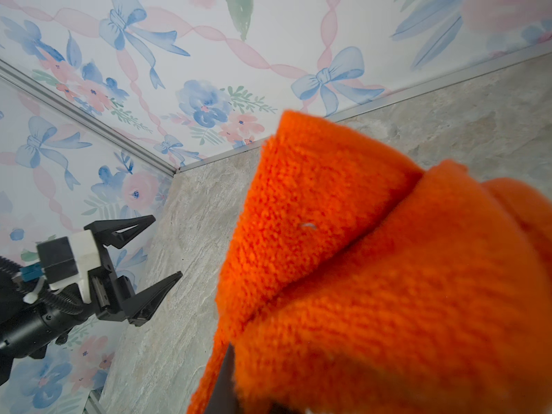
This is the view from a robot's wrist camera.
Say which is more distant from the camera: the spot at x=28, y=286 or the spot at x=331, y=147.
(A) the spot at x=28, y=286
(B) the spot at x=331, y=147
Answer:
A
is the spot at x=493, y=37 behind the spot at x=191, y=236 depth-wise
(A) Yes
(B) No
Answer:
B
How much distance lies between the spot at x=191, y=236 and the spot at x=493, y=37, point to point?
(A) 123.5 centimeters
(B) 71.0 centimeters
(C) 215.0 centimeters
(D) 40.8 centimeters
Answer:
B
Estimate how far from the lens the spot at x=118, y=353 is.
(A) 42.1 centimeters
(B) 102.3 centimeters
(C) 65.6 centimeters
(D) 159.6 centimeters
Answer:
C
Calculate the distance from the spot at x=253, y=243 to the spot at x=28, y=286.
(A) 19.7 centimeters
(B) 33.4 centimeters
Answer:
B
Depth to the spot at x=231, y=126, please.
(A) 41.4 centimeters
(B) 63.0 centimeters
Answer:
B
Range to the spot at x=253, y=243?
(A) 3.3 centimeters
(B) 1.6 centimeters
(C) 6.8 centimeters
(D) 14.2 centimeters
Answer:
C
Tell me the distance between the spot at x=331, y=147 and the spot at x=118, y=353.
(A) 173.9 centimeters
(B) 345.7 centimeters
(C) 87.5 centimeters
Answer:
C
